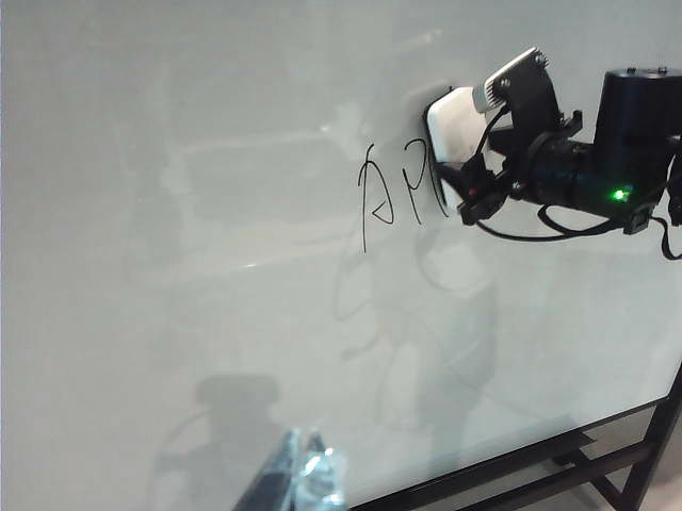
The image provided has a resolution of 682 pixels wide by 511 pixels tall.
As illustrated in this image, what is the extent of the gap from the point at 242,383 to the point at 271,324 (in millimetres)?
86

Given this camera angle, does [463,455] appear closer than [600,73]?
No

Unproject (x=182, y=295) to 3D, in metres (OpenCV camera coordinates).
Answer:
(-0.174, 0.040, 0.505)

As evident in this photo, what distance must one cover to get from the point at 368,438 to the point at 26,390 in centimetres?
42.4

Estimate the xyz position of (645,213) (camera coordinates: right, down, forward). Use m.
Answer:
(0.229, -0.034, 0.378)

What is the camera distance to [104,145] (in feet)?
1.383

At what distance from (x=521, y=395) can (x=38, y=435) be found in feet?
2.139

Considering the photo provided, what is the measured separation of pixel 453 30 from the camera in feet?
1.571

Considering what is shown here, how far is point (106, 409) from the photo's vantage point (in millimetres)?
532

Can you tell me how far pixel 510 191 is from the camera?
44.2cm

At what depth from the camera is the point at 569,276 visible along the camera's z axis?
68.1 centimetres

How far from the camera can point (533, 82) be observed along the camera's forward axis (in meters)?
0.412

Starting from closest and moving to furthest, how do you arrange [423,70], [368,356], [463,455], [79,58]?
1. [79,58]
2. [423,70]
3. [368,356]
4. [463,455]

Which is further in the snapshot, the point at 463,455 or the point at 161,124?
the point at 463,455

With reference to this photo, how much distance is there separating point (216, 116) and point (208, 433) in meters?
0.379

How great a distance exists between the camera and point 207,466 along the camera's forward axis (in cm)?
61.3

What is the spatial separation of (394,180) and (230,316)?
23.5cm

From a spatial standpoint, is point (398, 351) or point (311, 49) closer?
point (311, 49)

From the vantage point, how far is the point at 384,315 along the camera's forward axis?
605 millimetres

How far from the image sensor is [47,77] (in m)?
0.386

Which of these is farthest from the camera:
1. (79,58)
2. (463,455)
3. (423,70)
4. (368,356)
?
(463,455)

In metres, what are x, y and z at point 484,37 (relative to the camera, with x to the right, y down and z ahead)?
(0.136, -0.222, 0.493)

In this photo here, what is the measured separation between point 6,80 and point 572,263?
664 millimetres
